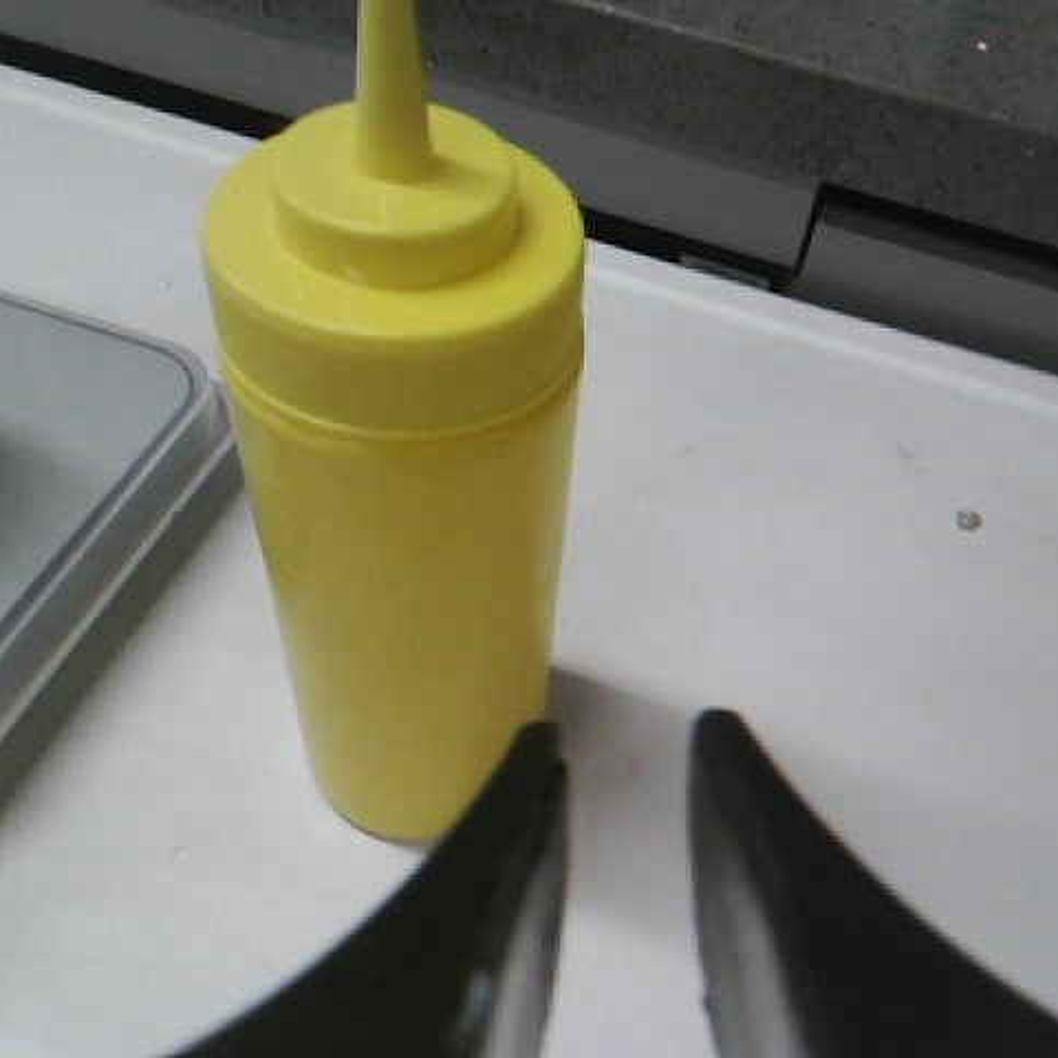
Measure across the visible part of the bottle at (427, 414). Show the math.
Actual span ≈ 5.6 cm
Edges: (238, 446), (575, 390)
Apparent span = √((575 - 238)² + (446 - 390)²) = 342 px
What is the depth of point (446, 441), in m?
0.170
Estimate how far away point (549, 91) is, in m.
0.404
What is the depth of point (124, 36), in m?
0.456
